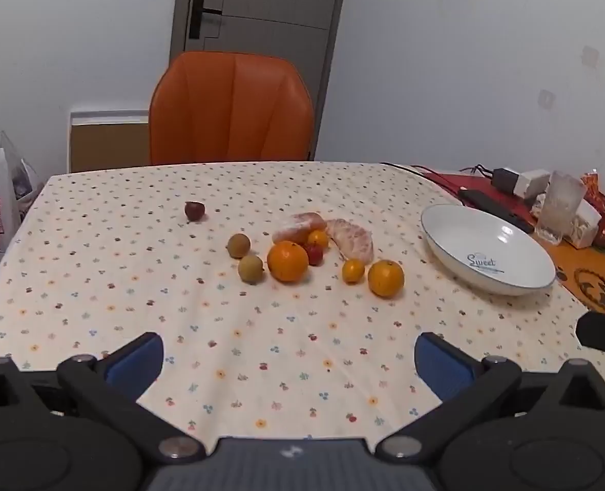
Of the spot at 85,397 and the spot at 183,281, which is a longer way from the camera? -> spot at 183,281
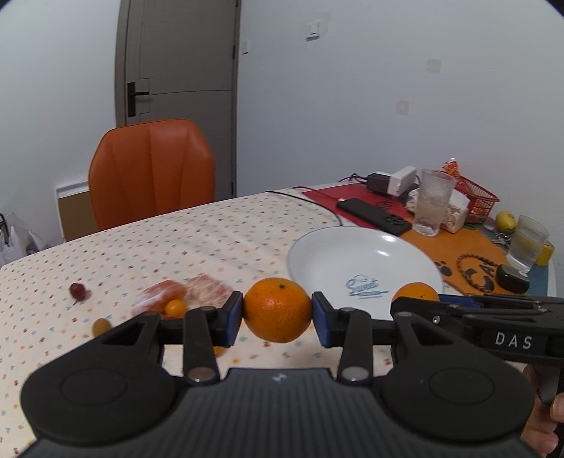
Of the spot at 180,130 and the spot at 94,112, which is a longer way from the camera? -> spot at 94,112
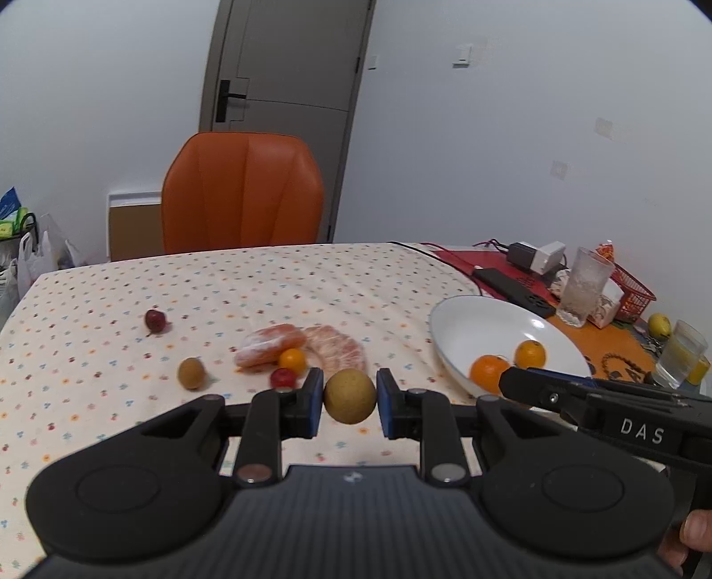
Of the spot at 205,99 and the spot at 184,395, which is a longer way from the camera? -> spot at 205,99
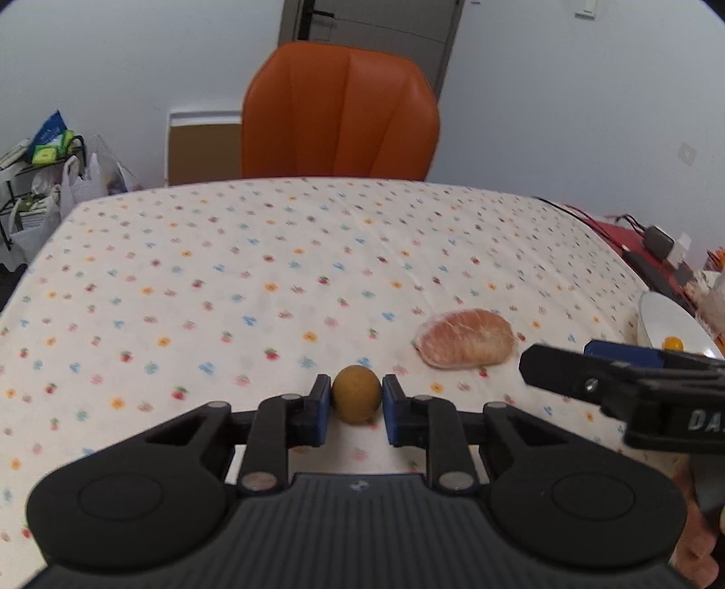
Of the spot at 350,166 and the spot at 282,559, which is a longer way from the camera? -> spot at 350,166
